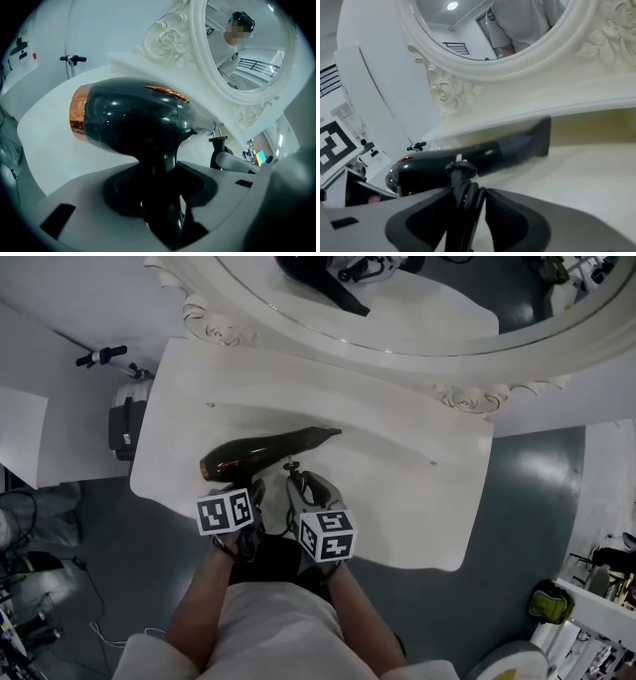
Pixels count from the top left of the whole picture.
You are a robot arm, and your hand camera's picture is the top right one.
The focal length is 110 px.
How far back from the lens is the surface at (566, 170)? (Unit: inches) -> 5.6
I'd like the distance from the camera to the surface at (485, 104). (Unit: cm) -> 31.9
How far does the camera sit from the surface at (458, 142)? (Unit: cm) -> 30.3
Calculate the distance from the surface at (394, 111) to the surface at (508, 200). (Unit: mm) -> 1053
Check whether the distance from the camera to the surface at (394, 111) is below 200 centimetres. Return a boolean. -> true
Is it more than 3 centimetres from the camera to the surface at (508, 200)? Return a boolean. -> true
